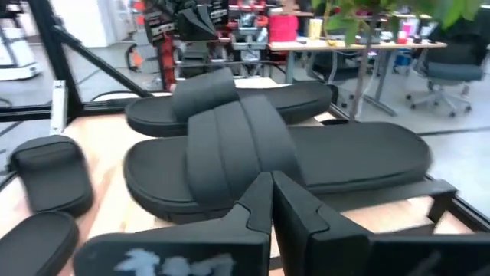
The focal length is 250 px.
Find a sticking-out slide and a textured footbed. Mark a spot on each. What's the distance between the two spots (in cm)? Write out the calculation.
Sticking-out slide: at (158, 115), depth ≈ 27.7 cm
Textured footbed: at (38, 244), depth ≈ 29.7 cm
Gap across the image ≈ 21.9 cm
Depth gap = 29.7 - 27.7 = 2.0 cm
Distance = sqrt(gap across the image^2 + depth gap^2) = sqrt(21.9^2 + 2.0^2) = 22.0 cm
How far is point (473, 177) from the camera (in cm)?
175.2
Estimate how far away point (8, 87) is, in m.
2.87
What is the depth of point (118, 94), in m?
0.78
